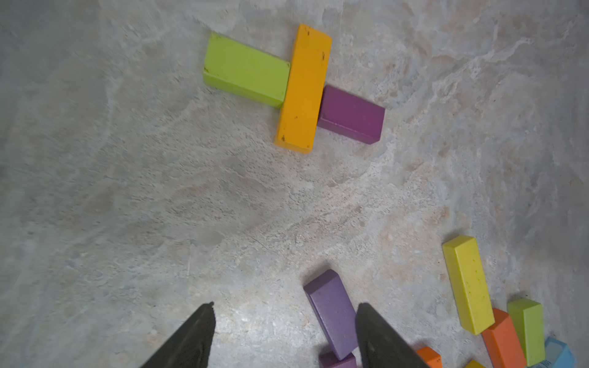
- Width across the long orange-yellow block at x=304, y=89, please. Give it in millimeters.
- To fit around the long orange-yellow block at x=304, y=89, the fingers should spread 29 mm.
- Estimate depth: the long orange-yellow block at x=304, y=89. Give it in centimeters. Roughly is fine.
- The camera sees the long orange-yellow block at x=304, y=89 at a depth of 16 cm.
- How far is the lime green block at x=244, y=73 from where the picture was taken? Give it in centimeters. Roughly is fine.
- From the lens, the lime green block at x=244, y=73 is about 15 cm away.
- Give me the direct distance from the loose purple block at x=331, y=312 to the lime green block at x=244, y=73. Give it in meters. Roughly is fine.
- Going straight from the loose purple block at x=331, y=312 to the lime green block at x=244, y=73 covers 0.18 m.
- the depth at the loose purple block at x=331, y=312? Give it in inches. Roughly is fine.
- Measured from the camera, the loose purple block at x=331, y=312 is 6 in away.
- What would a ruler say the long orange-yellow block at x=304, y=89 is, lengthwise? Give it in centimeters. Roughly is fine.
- From one end to the other, the long orange-yellow block at x=304, y=89 is roughly 9 cm.
